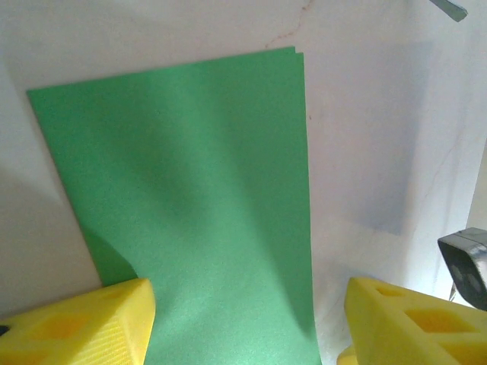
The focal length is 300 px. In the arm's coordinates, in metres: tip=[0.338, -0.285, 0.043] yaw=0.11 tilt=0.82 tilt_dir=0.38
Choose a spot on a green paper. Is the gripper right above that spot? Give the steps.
Green paper: at (181, 160)
Where the gripper would land: (202, 266)
Gap right in the picture ≈ -0.006 m
Gap up in the picture ≈ 0.040 m
Picture right, in the arm's axes = (cos(yaw), sin(yaw)) = (cos(0.11), sin(0.11)) = (0.994, 0.110)
Picture up, in the arm's axes = (-sin(yaw), cos(yaw)) = (-0.110, 0.994)
Move = gap right * picture right + gap up * picture up = -0.006 * (0.994, 0.110) + 0.040 * (-0.110, 0.994) = (-0.010, 0.039) m
Target = tip + move = (0.338, -0.285) + (-0.010, 0.039) = (0.328, -0.246) m
Length of the move = sqrt((-0.010)^2 + 0.039^2) = 0.040 m
Lined up (within 0.02 m)? 0.040 >= 0.02, so no
